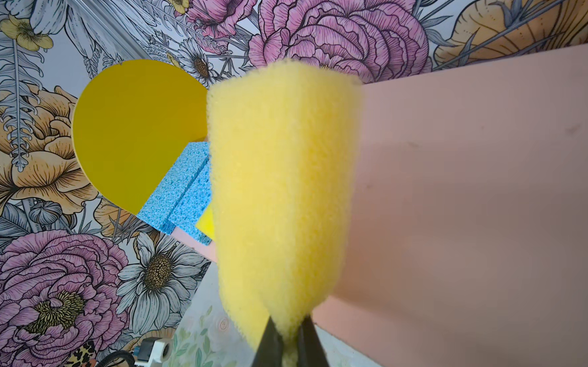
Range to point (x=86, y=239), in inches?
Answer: Approximately 21.8 in
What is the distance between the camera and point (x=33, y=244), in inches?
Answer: Approximately 19.0 in
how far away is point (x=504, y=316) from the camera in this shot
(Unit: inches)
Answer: Approximately 3.7 in
